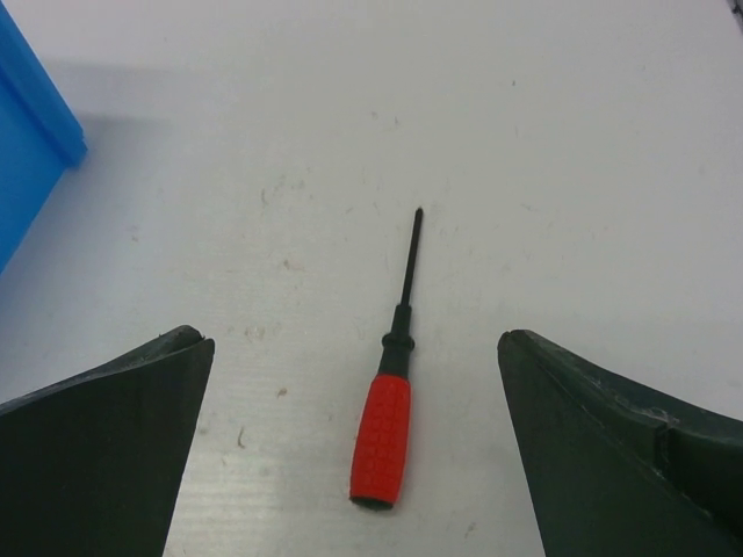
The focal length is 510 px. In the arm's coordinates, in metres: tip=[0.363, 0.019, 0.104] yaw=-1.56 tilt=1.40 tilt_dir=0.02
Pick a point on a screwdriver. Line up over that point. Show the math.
Screwdriver: at (382, 438)
Spot straight below the gripper: (360, 418)
Offset right in the image ≈ 0.009 m
Offset up in the image ≈ -0.009 m
Image right, in the arm's axes = (cos(yaw), sin(yaw)) = (cos(-1.56), sin(-1.56)) = (0.011, -1.000)
Image up, in the arm's axes = (-sin(yaw), cos(yaw)) = (1.000, 0.011)
Move = offset right × image right + offset up × image up = 0.009 × (0.011, -1.000) + (-0.009) × (1.000, 0.011) = (-0.009, -0.009) m
Goal = tip + move = (0.363, 0.019) + (-0.009, -0.009) = (0.354, 0.010) m
Length of the move = √((-0.009)² + (-0.009)²) = 0.013 m
Lined up before the move (within 0.02 m)? 0.013 < 0.02, so yes
